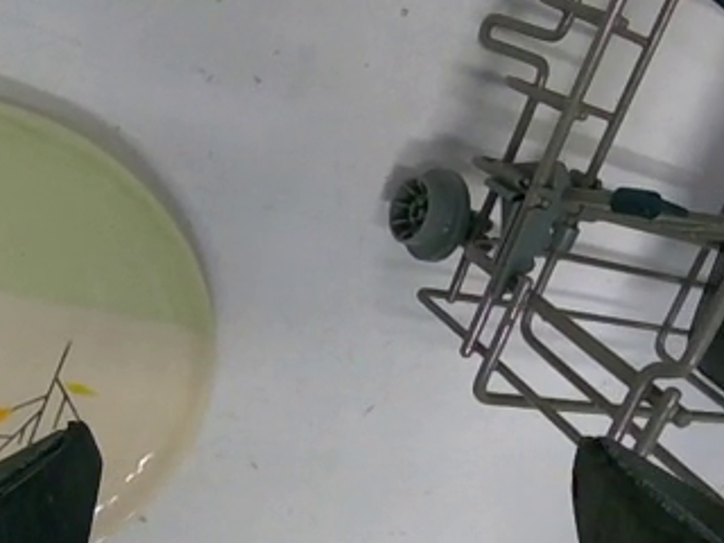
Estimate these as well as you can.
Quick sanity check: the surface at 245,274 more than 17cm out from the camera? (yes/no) yes
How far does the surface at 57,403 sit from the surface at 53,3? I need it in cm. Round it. ~14cm
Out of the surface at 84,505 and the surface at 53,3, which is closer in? the surface at 84,505
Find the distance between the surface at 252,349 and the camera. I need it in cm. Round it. ~37cm
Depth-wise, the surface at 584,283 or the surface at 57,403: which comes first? the surface at 57,403
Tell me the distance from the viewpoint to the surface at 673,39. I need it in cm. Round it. ~39cm
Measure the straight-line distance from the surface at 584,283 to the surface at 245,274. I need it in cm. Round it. ~18cm
